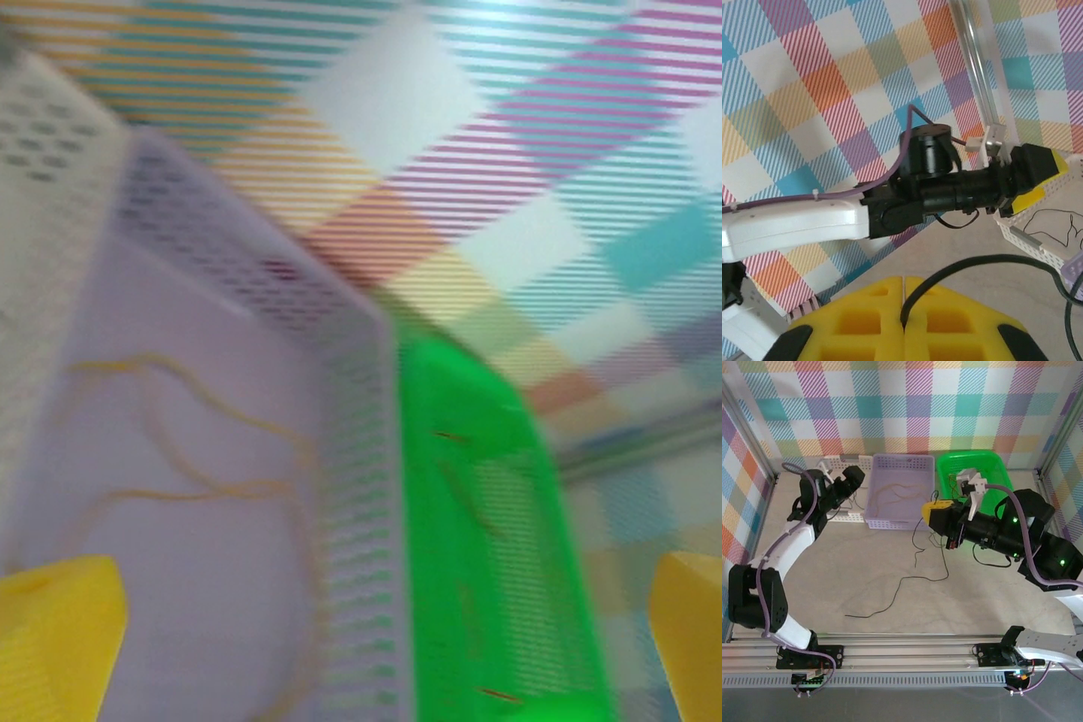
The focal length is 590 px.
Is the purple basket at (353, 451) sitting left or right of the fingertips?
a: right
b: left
b

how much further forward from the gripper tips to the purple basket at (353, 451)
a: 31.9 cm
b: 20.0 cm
a

